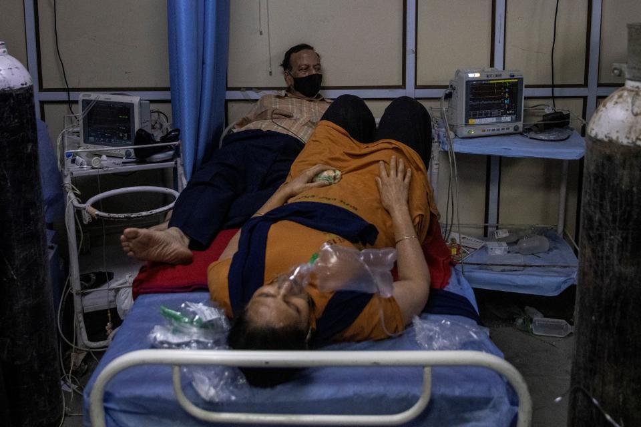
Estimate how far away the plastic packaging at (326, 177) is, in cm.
256.1
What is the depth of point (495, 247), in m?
3.359
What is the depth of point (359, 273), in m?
1.977
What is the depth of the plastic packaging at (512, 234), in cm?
348.6
